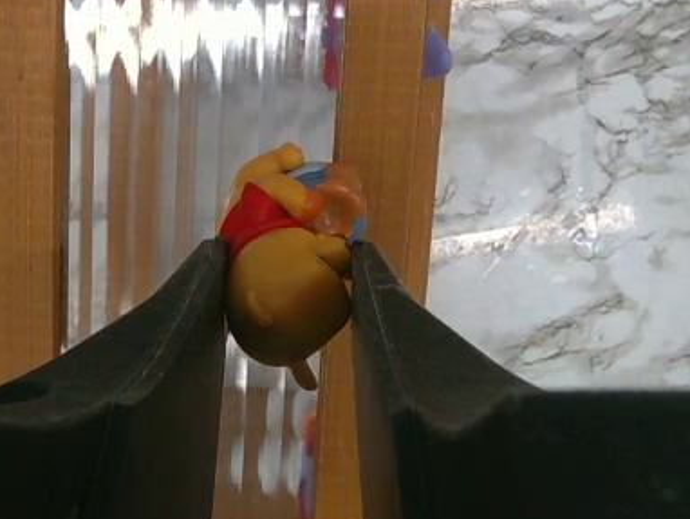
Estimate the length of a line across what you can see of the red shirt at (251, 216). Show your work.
True size ≈ 1.4 cm
Edge pixels: (219, 230), (280, 204)
Size in the image = √((280 − 219)² + (230 − 204)²) = 66 px
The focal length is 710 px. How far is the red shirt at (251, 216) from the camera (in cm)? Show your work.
Depth = focal length × true size / size in the image = 710 × 1.4 / 66 = 15.1 cm
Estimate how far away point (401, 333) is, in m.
0.092
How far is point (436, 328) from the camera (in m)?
0.095
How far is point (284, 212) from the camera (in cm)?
14.8
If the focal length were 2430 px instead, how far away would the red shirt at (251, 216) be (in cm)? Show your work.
Depth = focal length × true size / size in the image = 2430 × 1.4 / 66 = 51.5 cm
